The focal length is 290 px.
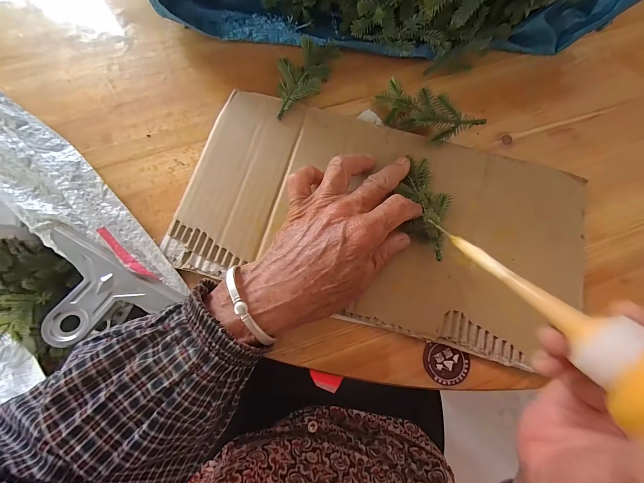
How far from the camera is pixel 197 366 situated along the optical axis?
16.7cm

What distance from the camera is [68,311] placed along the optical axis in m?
0.213

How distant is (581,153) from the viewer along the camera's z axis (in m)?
0.267

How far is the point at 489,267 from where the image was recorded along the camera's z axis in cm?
16.8

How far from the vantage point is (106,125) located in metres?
0.264

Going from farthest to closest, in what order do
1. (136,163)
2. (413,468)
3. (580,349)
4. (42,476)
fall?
(413,468), (136,163), (42,476), (580,349)

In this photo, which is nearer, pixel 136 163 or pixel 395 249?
pixel 395 249

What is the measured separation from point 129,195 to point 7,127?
0.371 feet

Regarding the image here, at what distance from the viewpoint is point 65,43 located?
11.27 inches

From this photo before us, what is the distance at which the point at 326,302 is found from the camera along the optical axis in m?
0.185

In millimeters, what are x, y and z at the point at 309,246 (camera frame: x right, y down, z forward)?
(-8, 3, 188)

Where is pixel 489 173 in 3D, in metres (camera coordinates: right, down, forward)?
(0.144, -0.058, 0.253)

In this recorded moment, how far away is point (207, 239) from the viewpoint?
0.233m

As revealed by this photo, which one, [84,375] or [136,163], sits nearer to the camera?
[84,375]

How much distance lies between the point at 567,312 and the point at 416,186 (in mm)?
135

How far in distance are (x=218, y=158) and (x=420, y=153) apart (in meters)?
0.175

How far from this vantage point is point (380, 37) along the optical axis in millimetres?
277

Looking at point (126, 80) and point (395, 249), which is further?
point (126, 80)

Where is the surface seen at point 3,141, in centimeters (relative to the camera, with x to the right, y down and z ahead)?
(-26.5, -8.3, 24.4)

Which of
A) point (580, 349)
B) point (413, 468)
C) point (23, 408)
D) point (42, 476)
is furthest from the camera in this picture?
point (413, 468)

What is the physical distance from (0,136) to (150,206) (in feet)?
0.453

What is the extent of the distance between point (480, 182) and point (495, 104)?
9.8 centimetres

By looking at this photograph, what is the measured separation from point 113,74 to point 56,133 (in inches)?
3.20
